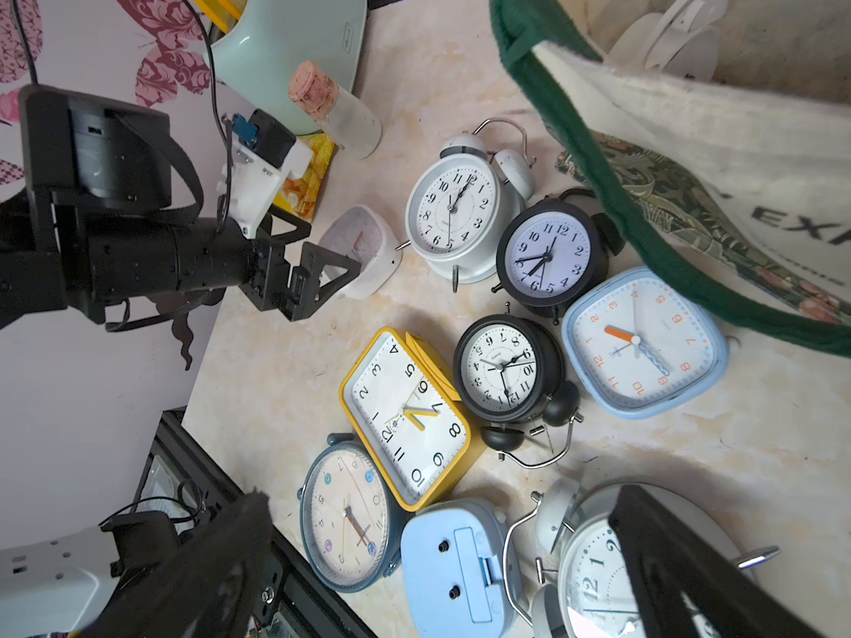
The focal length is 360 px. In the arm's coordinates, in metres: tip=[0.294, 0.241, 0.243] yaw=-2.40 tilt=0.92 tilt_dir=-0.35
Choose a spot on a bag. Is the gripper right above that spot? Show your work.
Bag: pixel (801, 182)
Going straight down, the gripper lands at: (596, 461)
Offset right in the picture ≈ 0.097 m
Offset up in the picture ≈ 0.084 m
Picture right, in the arm's axes = (cos(yaw), sin(yaw)) = (cos(-2.40), sin(-2.40)) = (-0.737, -0.675)
Picture up, in the arm's axes = (-sin(yaw), cos(yaw)) = (0.675, -0.737)
Move = offset right × picture right + offset up × picture up = 0.097 × (-0.737, -0.675) + 0.084 × (0.675, -0.737) = (-0.015, -0.127) m
New position = tip + move = (0.294, 0.241) + (-0.015, -0.127) = (0.279, 0.114) m
Distance to move = √((-0.015)² + (-0.127)²) = 0.128 m
Lined up (within 0.02 m)? 0.128 ≥ 0.02, so no
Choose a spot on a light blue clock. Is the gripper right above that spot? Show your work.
Light blue clock: pixel (645, 346)
Going straight down, the gripper lands at: (596, 461)
Offset right in the picture ≈ 0.048 m
Offset up in the picture ≈ 0.076 m
Picture right, in the arm's axes = (cos(yaw), sin(yaw)) = (cos(-2.40), sin(-2.40)) = (-0.737, -0.675)
Picture up, in the arm's axes = (-sin(yaw), cos(yaw)) = (0.675, -0.737)
Move = offset right × picture right + offset up × picture up = 0.048 × (-0.737, -0.675) + 0.076 × (0.675, -0.737) = (0.016, -0.088) m
New position = tip + move = (0.294, 0.241) + (0.016, -0.088) = (0.310, 0.153) m
Distance to move = √(0.016² + (-0.088)²) = 0.089 m
Lined up (within 0.02 m)? 0.089 ≥ 0.02, so no
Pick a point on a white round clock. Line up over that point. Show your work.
White round clock: pixel (468, 198)
Going straight down, the gripper lands at: (596, 461)
Offset right in the picture ≈ -0.081 m
Offset up in the picture ≈ 0.219 m
Picture right, in the arm's axes = (cos(yaw), sin(yaw)) = (cos(-2.40), sin(-2.40)) = (-0.737, -0.675)
Picture up, in the arm's axes = (-sin(yaw), cos(yaw)) = (0.675, -0.737)
Move = offset right × picture right + offset up × picture up = -0.081 × (-0.737, -0.675) + 0.219 × (0.675, -0.737) = (0.208, -0.107) m
New position = tip + move = (0.294, 0.241) + (0.208, -0.107) = (0.502, 0.134) m
Distance to move = √(0.208² + (-0.107)²) = 0.234 m
Already lined up (within 0.02 m)? 0.234 ≥ 0.02, so no
